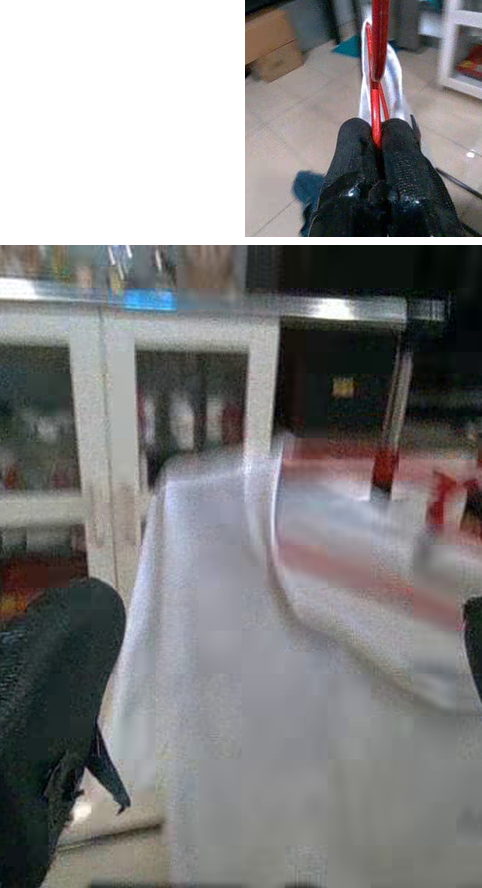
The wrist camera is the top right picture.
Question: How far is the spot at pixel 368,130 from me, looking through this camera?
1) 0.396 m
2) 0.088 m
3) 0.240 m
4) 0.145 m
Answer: 2

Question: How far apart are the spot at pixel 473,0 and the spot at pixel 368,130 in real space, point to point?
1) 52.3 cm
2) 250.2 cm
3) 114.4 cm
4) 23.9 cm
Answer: 3

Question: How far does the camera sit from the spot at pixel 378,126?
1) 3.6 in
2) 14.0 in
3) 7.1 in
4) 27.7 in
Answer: 1

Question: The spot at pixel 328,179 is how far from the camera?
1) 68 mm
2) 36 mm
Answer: 1

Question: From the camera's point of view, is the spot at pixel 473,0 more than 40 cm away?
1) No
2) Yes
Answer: 2

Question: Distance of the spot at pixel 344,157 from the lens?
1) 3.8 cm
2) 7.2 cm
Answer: 2

